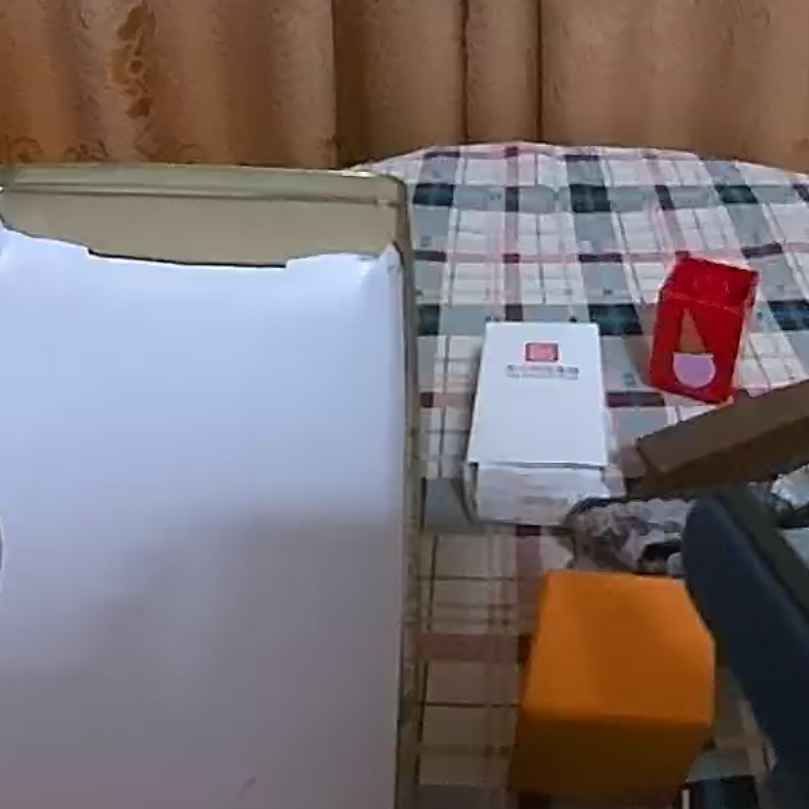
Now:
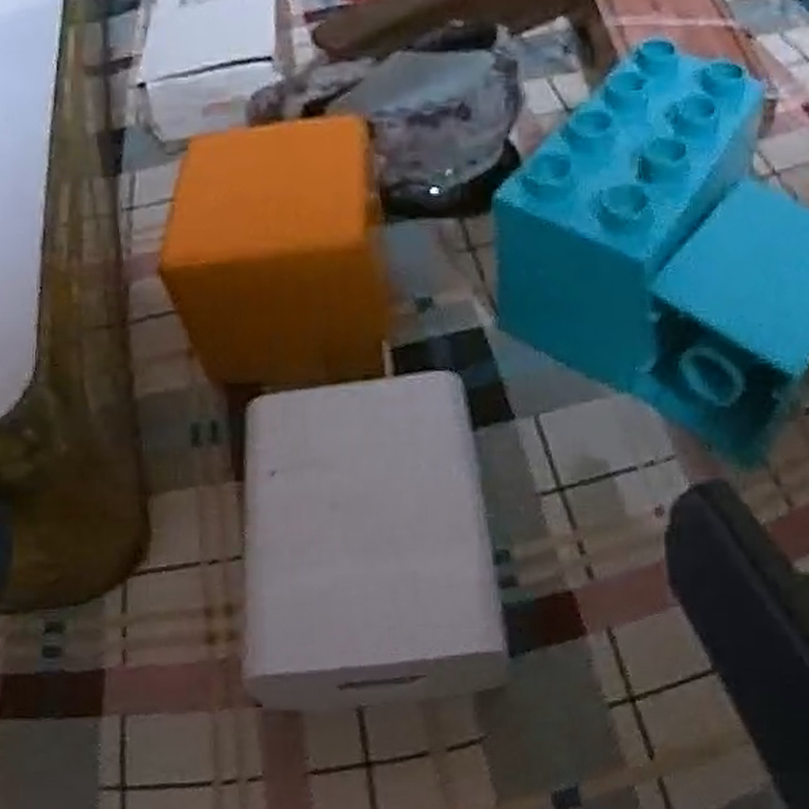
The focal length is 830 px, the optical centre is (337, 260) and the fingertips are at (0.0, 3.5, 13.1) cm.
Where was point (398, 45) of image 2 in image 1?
[714, 474]
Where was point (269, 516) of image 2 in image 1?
out of view
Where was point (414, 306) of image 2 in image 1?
[701, 749]
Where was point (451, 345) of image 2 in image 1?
[724, 788]
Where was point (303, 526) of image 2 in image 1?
out of view
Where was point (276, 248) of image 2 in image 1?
[628, 715]
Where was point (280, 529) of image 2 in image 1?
out of view
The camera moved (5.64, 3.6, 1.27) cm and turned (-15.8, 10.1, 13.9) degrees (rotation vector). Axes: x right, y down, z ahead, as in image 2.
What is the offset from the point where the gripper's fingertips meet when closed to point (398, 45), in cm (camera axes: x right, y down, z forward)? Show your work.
Match in image 1: (714, 474)
Lens distortion: too large to triangulate
Depth ~ 20.4 cm
Right of the camera = (x - centre x) * depth / focal length = (398 - 337) * 20.4 / 830 = 1.5 cm
Down from the camera = (y - centre y) * depth / focal length = (45 - 260) * 20.4 / 830 = -5.3 cm
From the fingertips = (right, down, depth) - fingertips = (1.5, -5.3, 20.4) - (0.0, 3.5, 13.1) = (1.5, -8.8, 7.3) cm
Between the fingers? no
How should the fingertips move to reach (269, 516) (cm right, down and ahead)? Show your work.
Match in image 1: out of view, so can't triangulate
Depth ~ 12.8 cm
Right of the camera ~ -1.1 cm
Down from the camera ~ 4.1 cm
From the fingertips = (right, down, depth) - fingertips = (-1.1, 4.1, 12.8) - (0.0, 3.5, 13.1) = (-1.1, 0.6, -0.3) cm
Between the fingers? yes
